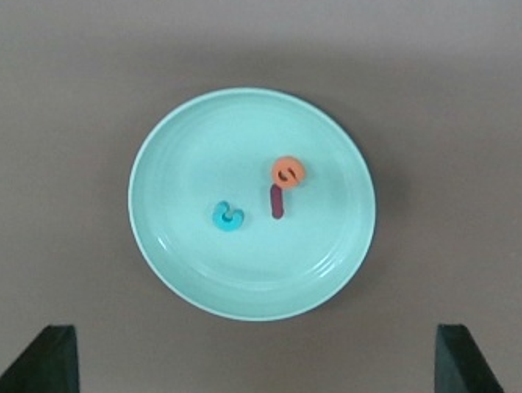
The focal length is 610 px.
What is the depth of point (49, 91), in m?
0.49
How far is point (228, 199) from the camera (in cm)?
50.1
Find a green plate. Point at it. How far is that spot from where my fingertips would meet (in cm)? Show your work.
Where the fingertips would meet: at (259, 338), depth ≈ 16.4 cm
Green plate: at (269, 270), depth ≈ 51.2 cm
Forward = object depth − fingertip depth = 51.2 − 16.4 = 34.8 cm
Right of the fingertips ≈ -1.3 cm
Down from the fingertips ≈ 7.4 cm
Straight-line distance = √(forward² + right² + down²) = √(34.8² + (-1.3)² + 7.4²) = 35.6 cm
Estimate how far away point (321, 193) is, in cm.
49.5
